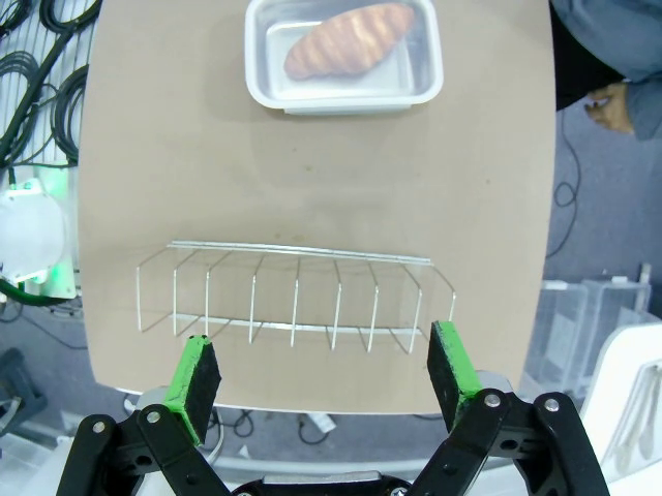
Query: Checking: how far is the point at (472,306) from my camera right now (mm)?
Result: 432 millimeters
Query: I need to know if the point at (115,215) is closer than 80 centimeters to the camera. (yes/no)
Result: yes
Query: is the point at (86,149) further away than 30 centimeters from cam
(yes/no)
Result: yes
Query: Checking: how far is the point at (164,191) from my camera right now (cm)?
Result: 40.6 centimeters
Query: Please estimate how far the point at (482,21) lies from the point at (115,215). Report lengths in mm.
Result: 524 millimeters
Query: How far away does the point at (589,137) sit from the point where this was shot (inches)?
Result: 51.1 inches
